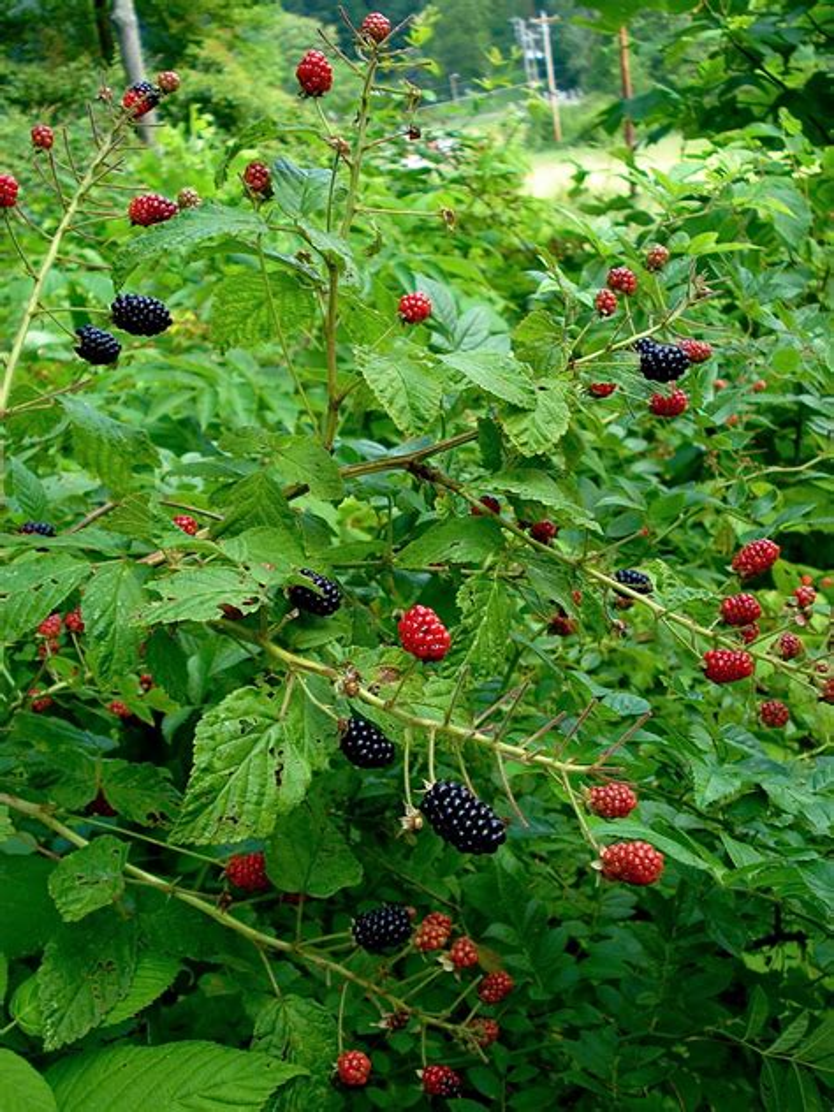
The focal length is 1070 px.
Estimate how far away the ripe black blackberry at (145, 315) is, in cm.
40.9
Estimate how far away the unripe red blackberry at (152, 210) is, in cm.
40.9
